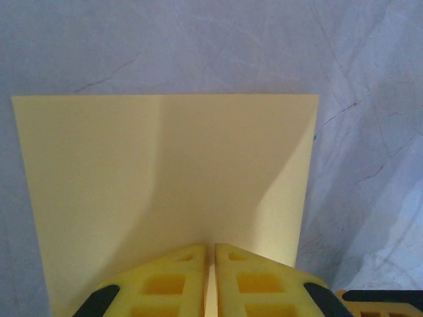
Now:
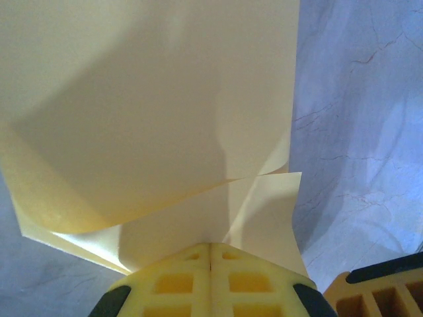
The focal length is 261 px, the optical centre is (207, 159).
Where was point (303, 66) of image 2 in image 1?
[309, 205]
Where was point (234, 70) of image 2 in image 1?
[245, 239]
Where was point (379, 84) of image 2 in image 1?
[390, 186]
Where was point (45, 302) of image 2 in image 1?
out of view
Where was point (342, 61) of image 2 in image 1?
[349, 185]
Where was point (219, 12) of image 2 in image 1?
[234, 205]
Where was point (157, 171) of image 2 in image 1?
out of view
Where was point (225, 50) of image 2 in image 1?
[238, 229]
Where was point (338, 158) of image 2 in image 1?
[344, 260]
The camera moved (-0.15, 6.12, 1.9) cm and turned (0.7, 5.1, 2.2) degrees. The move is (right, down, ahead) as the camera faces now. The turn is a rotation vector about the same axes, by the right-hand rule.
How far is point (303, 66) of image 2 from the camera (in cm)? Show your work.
Match in image 1: (309, 205)
Lens distortion: small
Corrected for the turn = (309, 205) rotated by (-0.7, -5.1, -2.2) degrees = (285, 203)
Shift in y = 203 - 66 = 137 px
Pixels from centre = 203 - 159 = 44 px
Depth = (focal length * move down - pixels from centre * move ahead) / shift = (261 * 6.12 - 44 * 1.9) / 137 = (1597.32 - 83.6) / 137 = 1513.72 / 137 = 11.0 cm
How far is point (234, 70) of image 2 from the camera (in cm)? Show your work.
Match in image 1: (245, 239)
Lens distortion: small
Corrected for the turn = (245, 239) rotated by (-0.7, -5.1, -2.2) degrees = (225, 241)
Shift in y = 241 - 70 = 171 px
Pixels from centre = 241 - 159 = 82 px
Depth = (focal length * move down - pixels from centre * move ahead) / shift = (261 * 6.12 - 82 * 1.9) / 171 = (1597.32 - 155.8) / 171 = 1441.52 / 171 = 8.4 cm
